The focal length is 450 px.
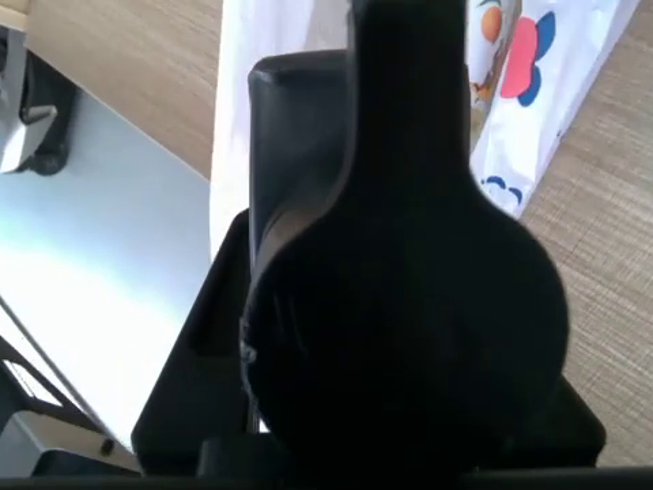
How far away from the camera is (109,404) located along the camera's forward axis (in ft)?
5.692

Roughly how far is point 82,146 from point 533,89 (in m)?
1.864

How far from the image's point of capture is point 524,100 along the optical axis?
0.557ft

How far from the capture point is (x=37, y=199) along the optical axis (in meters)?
1.893

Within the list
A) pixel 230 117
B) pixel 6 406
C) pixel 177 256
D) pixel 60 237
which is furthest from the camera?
pixel 60 237

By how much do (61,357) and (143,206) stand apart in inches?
33.98

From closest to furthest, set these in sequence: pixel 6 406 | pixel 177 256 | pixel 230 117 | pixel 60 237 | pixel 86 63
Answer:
1. pixel 230 117
2. pixel 6 406
3. pixel 86 63
4. pixel 177 256
5. pixel 60 237

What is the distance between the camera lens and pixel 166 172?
1486mm

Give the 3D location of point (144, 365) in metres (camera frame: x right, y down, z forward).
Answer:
(-0.679, 0.452, 1.624)

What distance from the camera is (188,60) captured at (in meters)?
0.369

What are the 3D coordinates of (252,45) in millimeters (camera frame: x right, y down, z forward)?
(-37, -101, 222)

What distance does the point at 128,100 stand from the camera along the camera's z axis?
1.345ft

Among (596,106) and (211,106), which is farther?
(211,106)

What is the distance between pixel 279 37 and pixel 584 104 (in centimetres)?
16.4

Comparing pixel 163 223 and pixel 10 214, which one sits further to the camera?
pixel 10 214

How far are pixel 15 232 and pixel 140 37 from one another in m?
2.079

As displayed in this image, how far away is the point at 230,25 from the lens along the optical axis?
21.4 cm

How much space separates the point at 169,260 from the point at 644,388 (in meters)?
1.465

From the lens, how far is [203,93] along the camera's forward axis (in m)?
0.364

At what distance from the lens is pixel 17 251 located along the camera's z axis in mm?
2010

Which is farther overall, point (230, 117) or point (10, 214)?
point (10, 214)

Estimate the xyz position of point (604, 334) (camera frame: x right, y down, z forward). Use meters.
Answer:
(0.146, 0.047, 0.244)

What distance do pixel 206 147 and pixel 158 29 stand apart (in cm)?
12.1
